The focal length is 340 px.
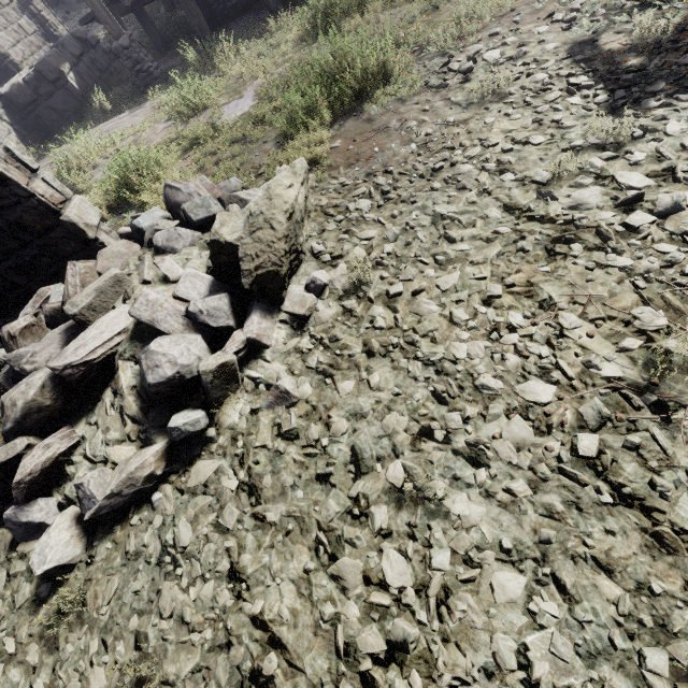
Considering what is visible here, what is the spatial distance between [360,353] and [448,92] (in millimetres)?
4130

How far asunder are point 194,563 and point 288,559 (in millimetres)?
797

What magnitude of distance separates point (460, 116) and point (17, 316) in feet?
22.2

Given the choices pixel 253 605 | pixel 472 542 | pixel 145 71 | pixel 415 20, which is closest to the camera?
pixel 472 542

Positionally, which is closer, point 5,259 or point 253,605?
point 253,605

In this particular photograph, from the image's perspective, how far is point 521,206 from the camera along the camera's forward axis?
3.29 metres

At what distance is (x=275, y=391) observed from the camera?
304cm

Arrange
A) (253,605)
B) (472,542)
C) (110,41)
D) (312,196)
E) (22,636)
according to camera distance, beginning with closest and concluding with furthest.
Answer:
1. (472,542)
2. (253,605)
3. (22,636)
4. (312,196)
5. (110,41)

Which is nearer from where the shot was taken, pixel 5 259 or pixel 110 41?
pixel 5 259

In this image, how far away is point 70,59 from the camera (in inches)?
434

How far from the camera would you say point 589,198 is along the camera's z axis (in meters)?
3.04

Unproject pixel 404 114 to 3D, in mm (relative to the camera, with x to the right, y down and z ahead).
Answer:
(853, -3224, 4832)

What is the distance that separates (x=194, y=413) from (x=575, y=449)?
9.49ft

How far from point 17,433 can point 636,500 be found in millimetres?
4954

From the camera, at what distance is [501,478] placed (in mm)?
2248

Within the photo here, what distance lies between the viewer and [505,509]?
216 cm

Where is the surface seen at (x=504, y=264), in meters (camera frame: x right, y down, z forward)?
(1.41, -0.69, 3.02)

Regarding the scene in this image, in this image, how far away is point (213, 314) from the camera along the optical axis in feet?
10.5

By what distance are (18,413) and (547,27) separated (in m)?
7.85

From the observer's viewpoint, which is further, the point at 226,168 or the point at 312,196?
the point at 226,168

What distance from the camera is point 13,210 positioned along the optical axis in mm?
4465

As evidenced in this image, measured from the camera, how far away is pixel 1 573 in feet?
10.4

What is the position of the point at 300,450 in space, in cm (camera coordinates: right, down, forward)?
(-36, 87, 281)
